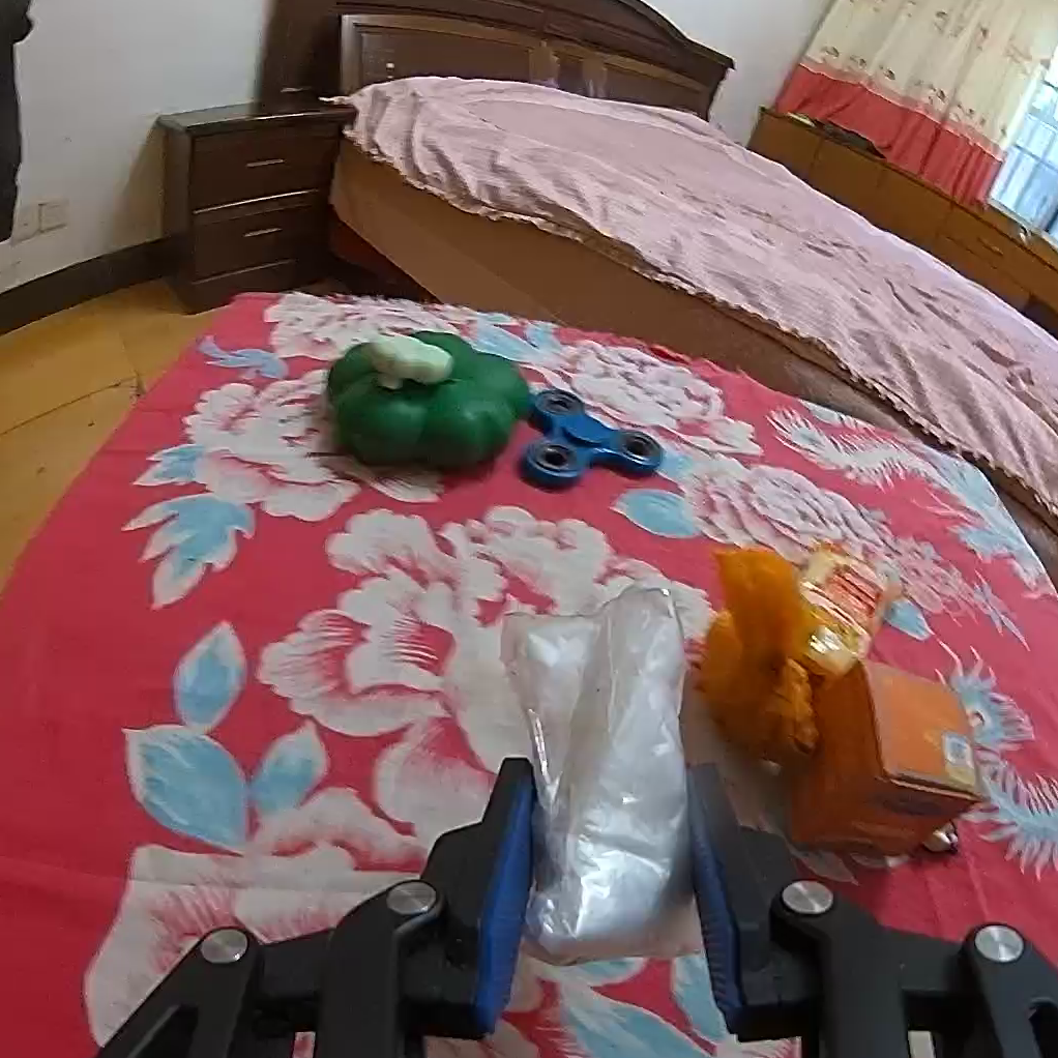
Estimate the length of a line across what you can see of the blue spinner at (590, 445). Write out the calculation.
Real span: about 6.0 cm
Edge pixels: (539, 436), (663, 458)
Span in pixels = sqrt((663 - 539)^2 + (458 - 436)^2) = 126 px
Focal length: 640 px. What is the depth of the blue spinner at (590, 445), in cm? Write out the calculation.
Depth = focal length * real span / span in pixels = 640 * 6.0 / 126 = 30.5 cm
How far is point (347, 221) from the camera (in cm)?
123.8
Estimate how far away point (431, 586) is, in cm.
21.9
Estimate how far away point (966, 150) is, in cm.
217.8
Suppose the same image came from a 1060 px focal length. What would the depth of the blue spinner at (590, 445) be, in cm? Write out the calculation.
Depth = focal length * real span / span in pixels = 1060 * 6.0 / 126 = 50.5 cm
